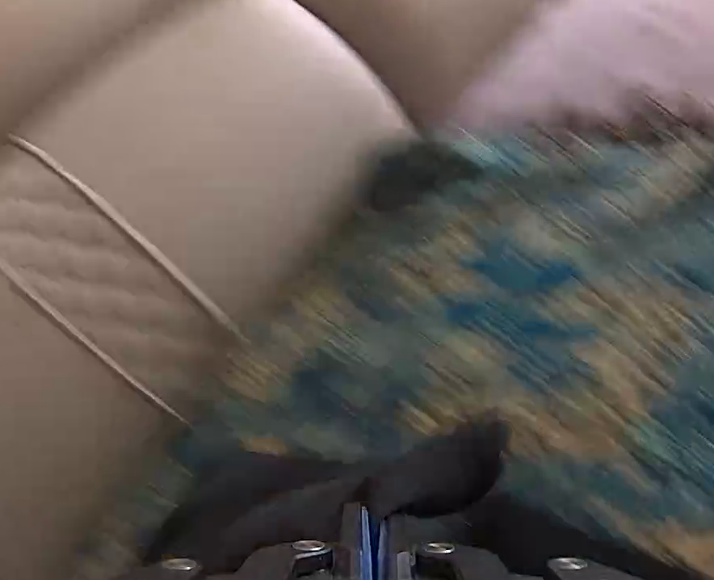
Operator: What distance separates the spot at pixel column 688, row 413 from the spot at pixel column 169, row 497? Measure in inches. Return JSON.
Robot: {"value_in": 12}
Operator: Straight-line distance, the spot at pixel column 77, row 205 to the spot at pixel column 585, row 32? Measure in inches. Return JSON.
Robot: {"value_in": 20}
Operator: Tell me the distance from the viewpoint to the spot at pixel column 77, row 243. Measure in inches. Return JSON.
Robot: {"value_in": 16}
